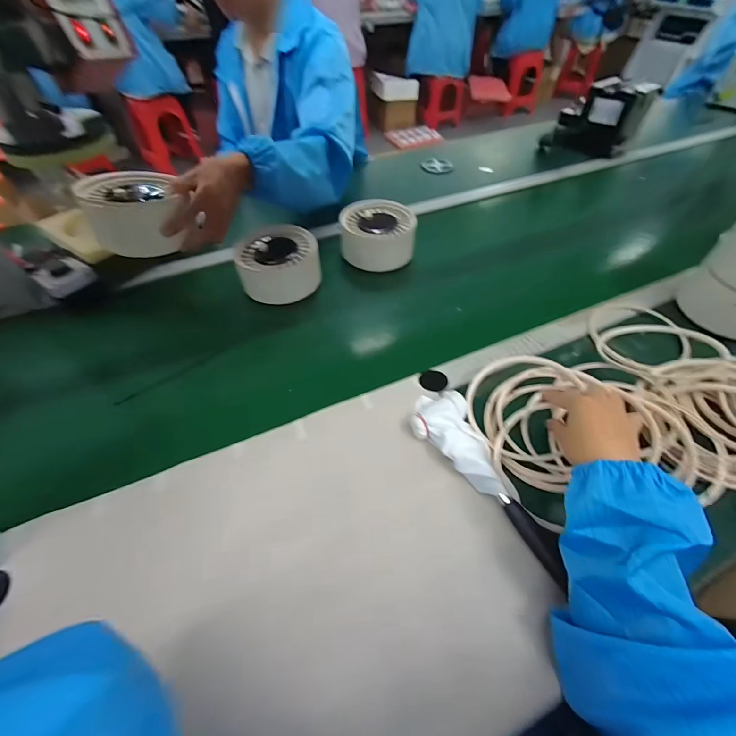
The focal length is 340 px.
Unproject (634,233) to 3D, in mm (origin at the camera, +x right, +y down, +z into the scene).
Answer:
(1204, -609, 1544)

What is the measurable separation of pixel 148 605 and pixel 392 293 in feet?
2.101

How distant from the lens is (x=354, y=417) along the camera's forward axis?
447 mm

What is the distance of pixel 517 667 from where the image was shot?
29.6cm

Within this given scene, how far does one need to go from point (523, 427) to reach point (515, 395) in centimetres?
4.2

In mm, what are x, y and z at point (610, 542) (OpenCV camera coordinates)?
(189, 136, 266)

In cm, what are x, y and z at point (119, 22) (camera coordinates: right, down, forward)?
(-35.9, -49.9, 49.4)

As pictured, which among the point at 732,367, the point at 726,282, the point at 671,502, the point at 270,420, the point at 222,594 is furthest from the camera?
the point at 270,420

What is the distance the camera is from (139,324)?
0.681m

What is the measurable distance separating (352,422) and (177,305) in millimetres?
549

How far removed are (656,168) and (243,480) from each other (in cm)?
186.1

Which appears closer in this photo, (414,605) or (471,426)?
(414,605)

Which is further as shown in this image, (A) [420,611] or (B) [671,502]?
(A) [420,611]

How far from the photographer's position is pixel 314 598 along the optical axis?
1.159 ft

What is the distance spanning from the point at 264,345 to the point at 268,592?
45.7 centimetres

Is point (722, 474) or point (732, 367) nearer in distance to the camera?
point (722, 474)

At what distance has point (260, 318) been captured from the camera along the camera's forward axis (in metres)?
0.674

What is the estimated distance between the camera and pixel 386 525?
38.8 centimetres

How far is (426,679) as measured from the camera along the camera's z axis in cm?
30.2

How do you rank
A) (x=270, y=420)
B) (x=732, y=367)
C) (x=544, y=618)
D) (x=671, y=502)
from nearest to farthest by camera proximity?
1. (x=671, y=502)
2. (x=544, y=618)
3. (x=732, y=367)
4. (x=270, y=420)

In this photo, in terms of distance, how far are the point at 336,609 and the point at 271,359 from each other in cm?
48.3

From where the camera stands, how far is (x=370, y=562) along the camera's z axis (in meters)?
0.370

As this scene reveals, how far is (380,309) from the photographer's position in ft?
2.537
